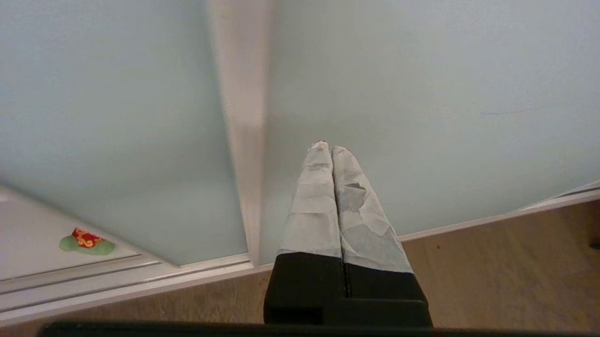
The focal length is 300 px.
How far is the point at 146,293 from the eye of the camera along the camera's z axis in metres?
0.75

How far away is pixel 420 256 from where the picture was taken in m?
1.02

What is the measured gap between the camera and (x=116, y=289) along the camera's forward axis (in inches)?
29.31

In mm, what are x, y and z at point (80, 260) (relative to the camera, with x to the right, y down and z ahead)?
(-554, 229, 752)

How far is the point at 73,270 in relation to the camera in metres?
0.74

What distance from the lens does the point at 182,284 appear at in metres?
0.76

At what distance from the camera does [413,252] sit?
3.371ft

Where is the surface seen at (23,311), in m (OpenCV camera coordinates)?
(-0.643, 0.328, 0.695)

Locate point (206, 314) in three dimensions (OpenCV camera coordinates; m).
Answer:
(-0.259, 0.394, 0.817)

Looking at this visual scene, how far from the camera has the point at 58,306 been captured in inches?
27.97

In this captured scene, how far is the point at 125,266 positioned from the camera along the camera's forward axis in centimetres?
76.7

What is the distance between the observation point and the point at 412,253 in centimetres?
102.7
